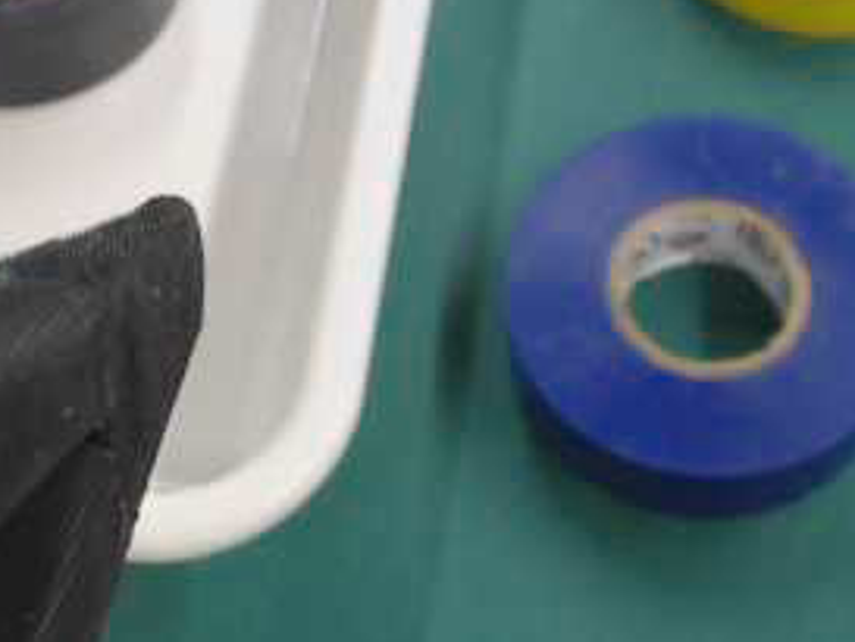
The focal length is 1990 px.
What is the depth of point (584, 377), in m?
0.352
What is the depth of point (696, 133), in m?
0.379
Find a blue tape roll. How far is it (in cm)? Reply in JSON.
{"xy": [681, 433], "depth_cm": 34.7}
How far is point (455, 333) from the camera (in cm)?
37.7
